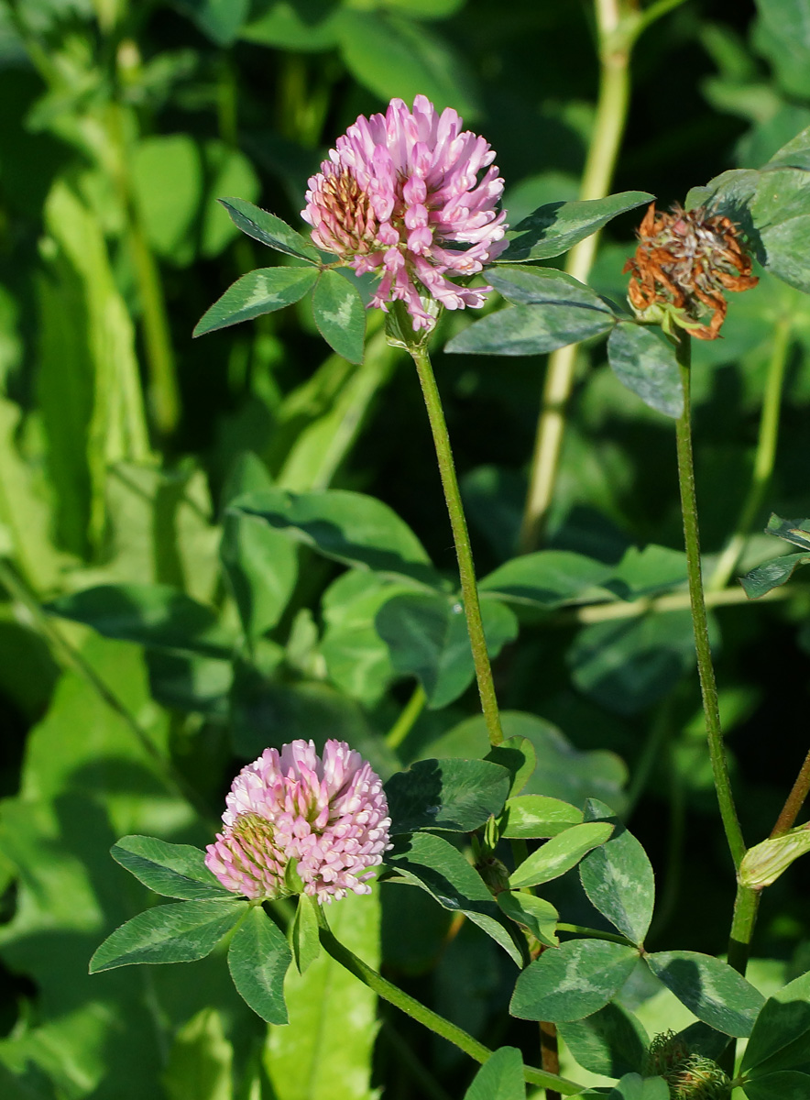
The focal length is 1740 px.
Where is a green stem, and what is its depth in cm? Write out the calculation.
Location: (701, 610)
Edge pixels: (684, 332), (737, 864)
Apparent size = √((737 − 684)² + (864 − 332)²) = 535 px
Actual size ≈ 7.7 cm
Distance from the camera = focal length × actual size / apparent size = 1740 × 7.7 / 535 = 25.0 cm
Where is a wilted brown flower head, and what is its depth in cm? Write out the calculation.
Location: (687, 269)
Edge pixels: (683, 326), (692, 210)
Apparent size = √((692 − 683)² + (326 − 210)²) = 116 px
Actual size ≈ 1.6 cm
Distance from the camera = focal length × actual size / apparent size = 1740 × 1.6 / 116 = 24.0 cm
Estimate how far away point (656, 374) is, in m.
0.25
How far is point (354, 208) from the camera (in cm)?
23.9
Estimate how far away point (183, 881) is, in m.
0.25
